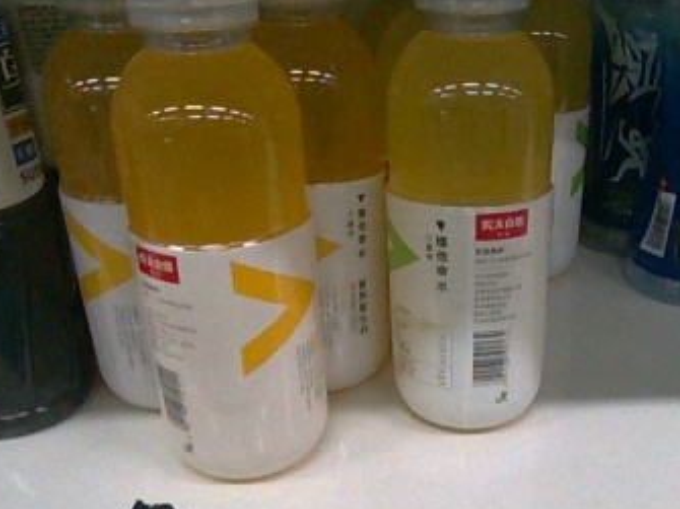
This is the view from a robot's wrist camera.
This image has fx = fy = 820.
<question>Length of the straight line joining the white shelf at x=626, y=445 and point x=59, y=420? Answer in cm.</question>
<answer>Approximately 24.4 centimetres</answer>
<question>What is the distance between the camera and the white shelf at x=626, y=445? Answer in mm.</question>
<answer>Approximately 323 millimetres</answer>
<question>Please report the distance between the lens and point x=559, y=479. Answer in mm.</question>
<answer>Approximately 307 millimetres</answer>
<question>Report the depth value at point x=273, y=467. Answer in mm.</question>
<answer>Approximately 315 millimetres</answer>
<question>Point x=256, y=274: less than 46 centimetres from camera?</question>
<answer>Yes</answer>
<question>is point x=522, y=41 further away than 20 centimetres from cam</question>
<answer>Yes</answer>
